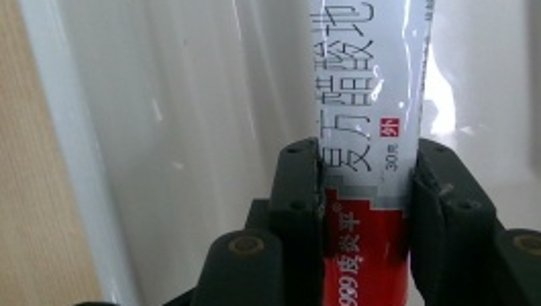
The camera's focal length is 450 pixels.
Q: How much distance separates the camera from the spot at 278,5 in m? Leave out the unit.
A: 0.197
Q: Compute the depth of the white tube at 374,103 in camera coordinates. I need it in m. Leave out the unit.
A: 0.083
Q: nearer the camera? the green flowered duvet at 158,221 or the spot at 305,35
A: not in this picture
